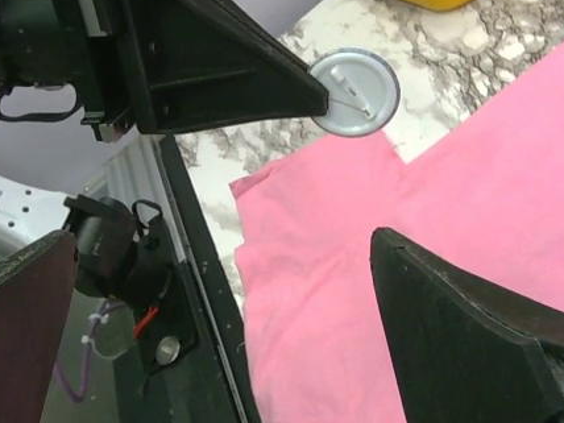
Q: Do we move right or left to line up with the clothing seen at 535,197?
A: right
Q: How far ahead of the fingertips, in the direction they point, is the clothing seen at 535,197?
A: about 6.3 in
